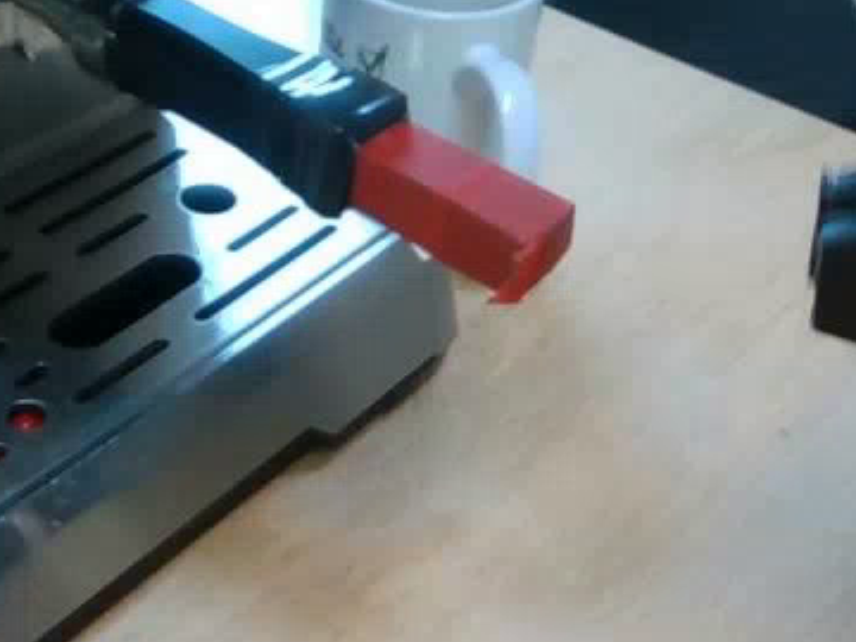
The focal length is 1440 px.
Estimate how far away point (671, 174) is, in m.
0.619
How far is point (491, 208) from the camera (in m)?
0.297
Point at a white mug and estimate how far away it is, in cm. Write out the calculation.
Location: (393, 10)
Edges: (324, 39), (531, 48)
Span in pixels = √((531 - 324)² + (48 - 39)²) = 207 px
True span ≈ 7.4 cm
Depth = focal length × true span / span in pixels = 1440 × 7.4 / 207 = 51.5 cm
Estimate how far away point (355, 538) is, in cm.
44.5
